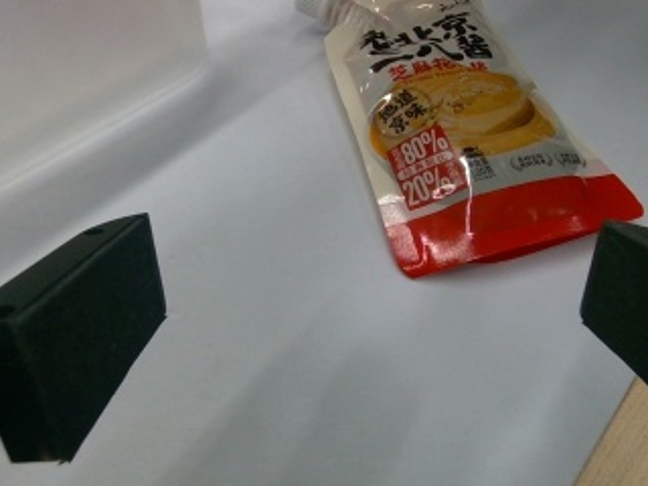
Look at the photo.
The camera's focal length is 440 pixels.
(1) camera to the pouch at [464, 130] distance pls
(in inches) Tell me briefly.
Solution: 6.3 inches or so.
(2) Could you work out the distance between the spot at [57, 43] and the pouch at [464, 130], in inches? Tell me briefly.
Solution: I get 5.7 inches.
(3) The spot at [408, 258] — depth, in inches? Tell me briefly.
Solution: The depth is 5.9 inches.
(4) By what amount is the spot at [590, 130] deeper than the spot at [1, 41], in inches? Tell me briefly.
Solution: Around 1.8 inches, I think.
